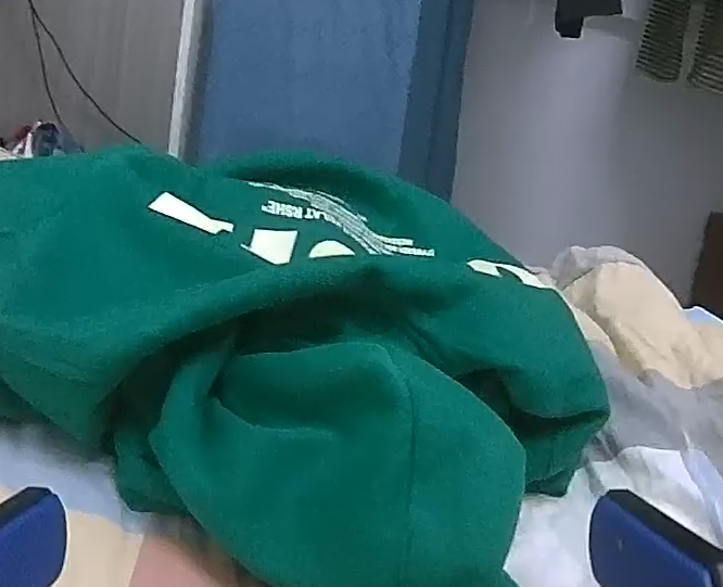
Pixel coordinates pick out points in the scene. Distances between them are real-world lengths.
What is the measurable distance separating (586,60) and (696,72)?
0.505 metres

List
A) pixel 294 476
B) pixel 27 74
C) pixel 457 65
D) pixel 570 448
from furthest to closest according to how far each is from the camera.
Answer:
pixel 457 65 → pixel 27 74 → pixel 570 448 → pixel 294 476

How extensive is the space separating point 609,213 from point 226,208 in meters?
2.059

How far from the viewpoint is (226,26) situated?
151.8 cm

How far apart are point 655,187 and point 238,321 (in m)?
2.251

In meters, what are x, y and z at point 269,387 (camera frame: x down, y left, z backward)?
(0.063, 0.062, -0.545)

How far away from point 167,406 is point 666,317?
0.526 metres

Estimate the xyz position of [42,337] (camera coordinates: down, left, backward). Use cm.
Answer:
(3.1, 22.5, -54.7)

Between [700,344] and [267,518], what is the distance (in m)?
0.494

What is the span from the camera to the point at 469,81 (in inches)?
96.61

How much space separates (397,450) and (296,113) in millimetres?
1175

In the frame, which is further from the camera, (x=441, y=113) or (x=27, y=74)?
(x=441, y=113)

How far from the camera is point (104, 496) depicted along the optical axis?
1.840 feet

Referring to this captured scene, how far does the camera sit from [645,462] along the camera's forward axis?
0.620 metres

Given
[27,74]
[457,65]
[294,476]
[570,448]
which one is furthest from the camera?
[457,65]

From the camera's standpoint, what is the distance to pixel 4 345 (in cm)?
56.3

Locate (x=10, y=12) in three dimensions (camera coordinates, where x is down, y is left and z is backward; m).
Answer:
(-0.581, 0.713, -1.491)

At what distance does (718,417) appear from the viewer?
2.205 ft

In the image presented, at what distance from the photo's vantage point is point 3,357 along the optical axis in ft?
1.868

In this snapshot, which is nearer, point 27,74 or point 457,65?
point 27,74

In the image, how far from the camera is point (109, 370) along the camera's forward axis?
0.531 meters

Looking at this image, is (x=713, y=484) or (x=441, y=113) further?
(x=441, y=113)

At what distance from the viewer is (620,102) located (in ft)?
7.995
